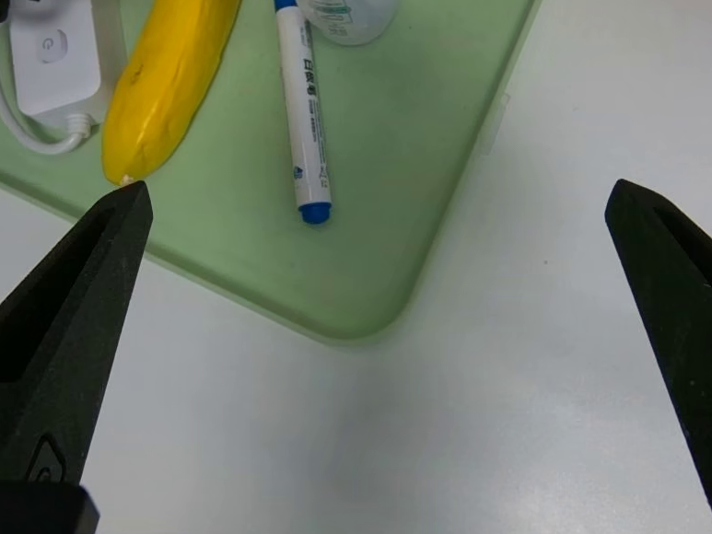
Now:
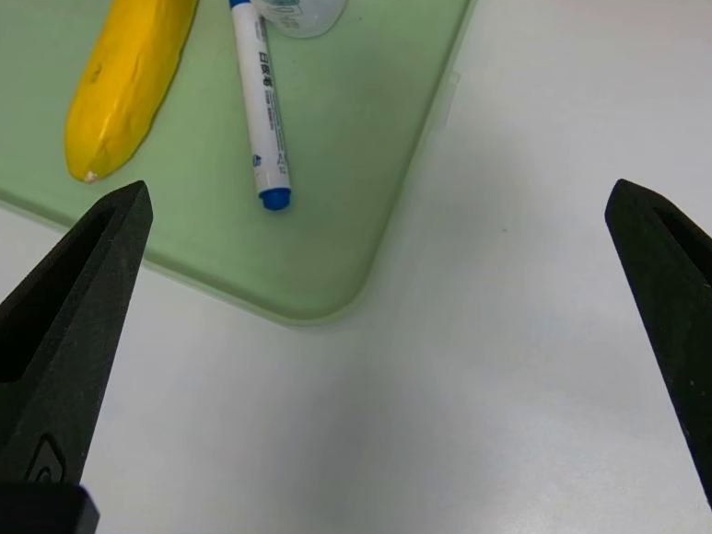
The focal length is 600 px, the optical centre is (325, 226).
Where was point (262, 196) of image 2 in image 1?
[301, 209]
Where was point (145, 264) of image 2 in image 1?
[179, 272]
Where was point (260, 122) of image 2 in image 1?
[302, 133]
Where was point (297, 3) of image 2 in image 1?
[347, 11]
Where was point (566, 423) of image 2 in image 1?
[607, 460]
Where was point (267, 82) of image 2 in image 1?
[311, 91]
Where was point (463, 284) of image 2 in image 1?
[506, 312]
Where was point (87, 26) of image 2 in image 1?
[126, 22]
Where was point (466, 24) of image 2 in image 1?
[522, 39]
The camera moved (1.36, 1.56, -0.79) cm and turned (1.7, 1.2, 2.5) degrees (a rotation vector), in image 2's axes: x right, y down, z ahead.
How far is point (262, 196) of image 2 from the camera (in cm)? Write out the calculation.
Same point in image 1: (301, 209)
Lens distortion: small
Corrected for the turn = (301, 209) rotated by (-1.7, -1.2, -2.5) degrees = (288, 228)
Shift in y = 228 - 196 = 32 px
Pixels from centre = 228 - 226 = 2 px
Depth = (focal length * move down - pixels from centre * move ahead) / shift = (600 * 1.56 - 2 * (-0.79)) / 32 = (936 - (-1.58)) / 32 = 937.58 / 32 = 29.3 cm
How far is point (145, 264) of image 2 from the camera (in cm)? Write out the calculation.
Same point in image 1: (179, 272)
Lens distortion: small
Corrected for the turn = (179, 272) rotated by (-1.7, -1.2, -2.5) degrees = (168, 297)
Shift in y = 297 - 264 = 33 px
Pixels from centre = 297 - 226 = 71 px
Depth = (focal length * move down - pixels from centre * move ahead) / shift = (600 * 1.56 - 71 * (-0.79)) / 33 = (936 - (-56.09)) / 33 = 992.09 / 33 = 30.1 cm
